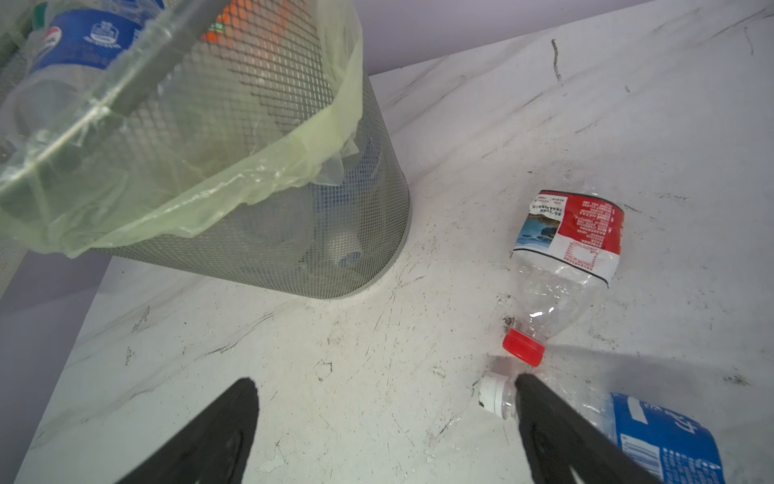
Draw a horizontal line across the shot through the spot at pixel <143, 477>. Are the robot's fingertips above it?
Yep.

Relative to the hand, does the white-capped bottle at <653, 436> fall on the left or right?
That's right.

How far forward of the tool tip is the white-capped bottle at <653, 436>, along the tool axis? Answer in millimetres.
About 40 mm.

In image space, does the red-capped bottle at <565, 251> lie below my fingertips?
Nope.

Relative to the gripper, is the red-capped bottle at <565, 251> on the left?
Nope.

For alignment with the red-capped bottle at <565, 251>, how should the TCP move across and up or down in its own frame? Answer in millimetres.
It's 160 mm to the right and 30 mm down.

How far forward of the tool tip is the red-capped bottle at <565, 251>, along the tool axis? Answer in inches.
Looks like 5.8 in.

